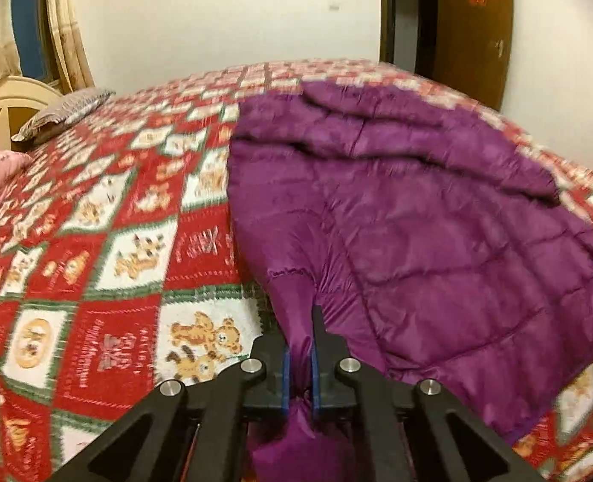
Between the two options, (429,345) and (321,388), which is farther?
(429,345)

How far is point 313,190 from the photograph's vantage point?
209 mm

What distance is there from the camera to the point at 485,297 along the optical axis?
0.460ft

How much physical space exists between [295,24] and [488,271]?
230.0cm

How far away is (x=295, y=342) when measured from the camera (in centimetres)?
9.6

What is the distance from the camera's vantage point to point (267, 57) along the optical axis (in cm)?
176.7

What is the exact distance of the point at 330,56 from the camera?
6.053ft

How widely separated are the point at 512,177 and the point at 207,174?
0.371m

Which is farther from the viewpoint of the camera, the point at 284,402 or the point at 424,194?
the point at 424,194

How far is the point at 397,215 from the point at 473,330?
0.351ft

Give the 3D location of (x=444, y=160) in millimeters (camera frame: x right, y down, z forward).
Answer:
(164, -90, 250)

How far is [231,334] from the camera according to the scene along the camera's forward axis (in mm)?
150

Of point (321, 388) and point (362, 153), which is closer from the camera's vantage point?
point (321, 388)

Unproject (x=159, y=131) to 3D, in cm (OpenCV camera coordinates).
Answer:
(-27.7, -22.5, 44.8)

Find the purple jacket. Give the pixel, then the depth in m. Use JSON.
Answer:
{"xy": [422, 228], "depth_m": 0.185}

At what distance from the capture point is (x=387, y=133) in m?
0.272

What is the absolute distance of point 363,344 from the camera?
12.4 centimetres

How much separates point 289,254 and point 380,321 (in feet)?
0.207
